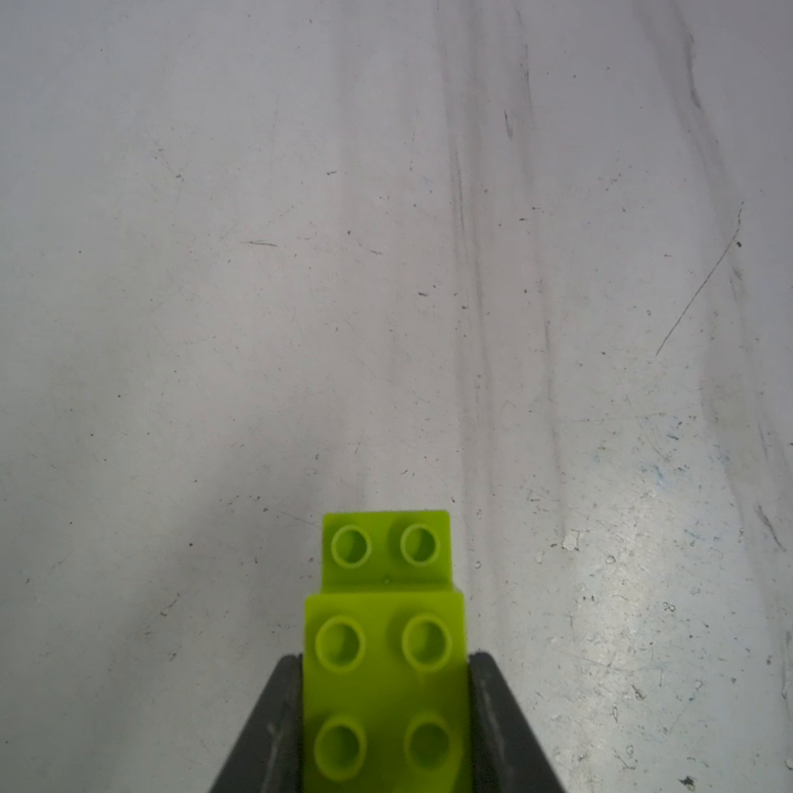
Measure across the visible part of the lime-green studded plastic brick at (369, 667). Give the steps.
Actual size ≈ 2.8 cm
Edges: (303, 667), (466, 667)
Size in the image = 466 - 303 = 163 px
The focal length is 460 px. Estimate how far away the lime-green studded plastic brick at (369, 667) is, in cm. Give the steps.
Distance from the camera = focal length * actual size / size in the image = 460 * 2.8 / 163 = 7.9 cm
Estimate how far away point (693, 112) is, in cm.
22.7
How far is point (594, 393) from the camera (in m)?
0.199
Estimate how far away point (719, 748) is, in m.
0.175
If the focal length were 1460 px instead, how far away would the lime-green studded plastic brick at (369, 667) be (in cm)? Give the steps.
Distance from the camera = focal length * actual size / size in the image = 1460 * 2.8 / 163 = 25.1 cm
